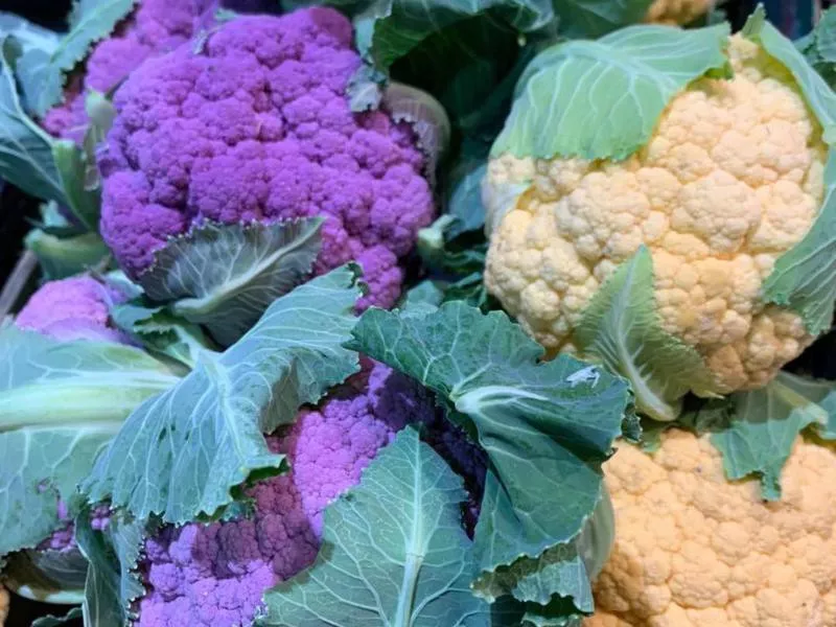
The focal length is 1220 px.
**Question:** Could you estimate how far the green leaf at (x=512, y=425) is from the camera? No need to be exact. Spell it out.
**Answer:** fifty centimetres

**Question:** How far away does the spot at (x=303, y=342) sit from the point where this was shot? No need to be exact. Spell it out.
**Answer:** fifty-four centimetres

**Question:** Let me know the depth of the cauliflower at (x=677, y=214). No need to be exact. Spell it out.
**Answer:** fifty-five centimetres

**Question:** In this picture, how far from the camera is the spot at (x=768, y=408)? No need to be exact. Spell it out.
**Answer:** fifty-nine centimetres

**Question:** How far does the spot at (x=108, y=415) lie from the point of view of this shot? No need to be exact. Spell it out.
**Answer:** fifty-seven centimetres

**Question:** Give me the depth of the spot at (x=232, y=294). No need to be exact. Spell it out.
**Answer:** fifty-nine centimetres

